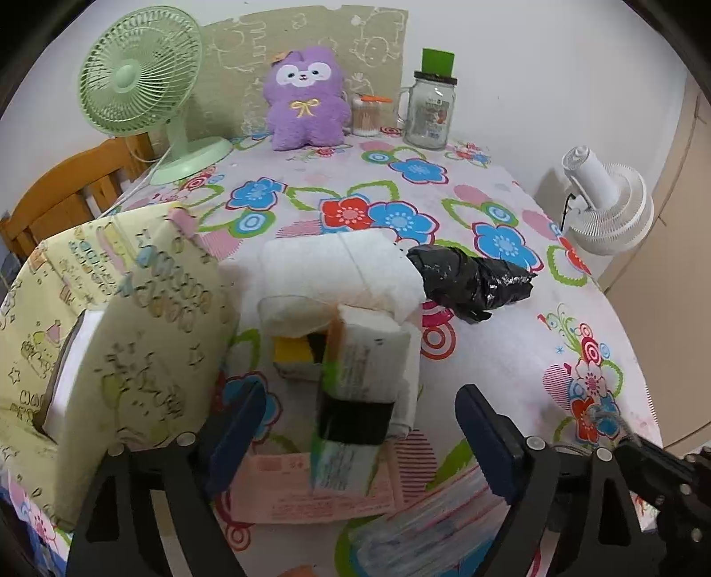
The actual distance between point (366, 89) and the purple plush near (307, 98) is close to 16.7 centimetres.
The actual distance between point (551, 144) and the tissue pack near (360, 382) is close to 80.1 centimetres.
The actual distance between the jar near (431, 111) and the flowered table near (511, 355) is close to 39.4 centimetres.
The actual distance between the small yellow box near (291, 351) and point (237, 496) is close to 9.0 centimetres.
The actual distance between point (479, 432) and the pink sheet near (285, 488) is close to 9.8 centimetres.
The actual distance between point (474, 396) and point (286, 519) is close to 10.9 centimetres.
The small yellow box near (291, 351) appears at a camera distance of 14.4 centimetres.
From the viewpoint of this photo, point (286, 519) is 10.5 centimetres away.
